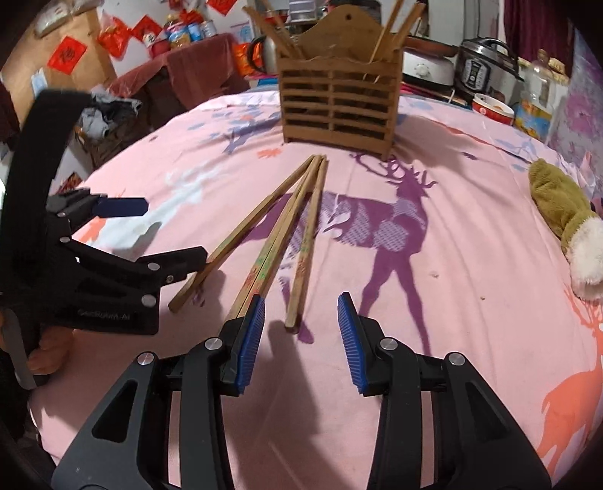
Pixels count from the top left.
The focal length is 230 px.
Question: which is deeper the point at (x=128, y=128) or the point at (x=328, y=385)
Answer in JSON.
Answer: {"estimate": "point at (x=128, y=128)"}

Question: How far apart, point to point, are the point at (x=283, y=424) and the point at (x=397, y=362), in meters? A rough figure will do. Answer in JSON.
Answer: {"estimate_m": 0.07}

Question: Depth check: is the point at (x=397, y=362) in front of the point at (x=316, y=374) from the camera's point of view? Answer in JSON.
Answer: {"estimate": true}

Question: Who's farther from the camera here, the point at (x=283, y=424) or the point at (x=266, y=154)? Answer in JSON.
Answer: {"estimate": "point at (x=266, y=154)"}

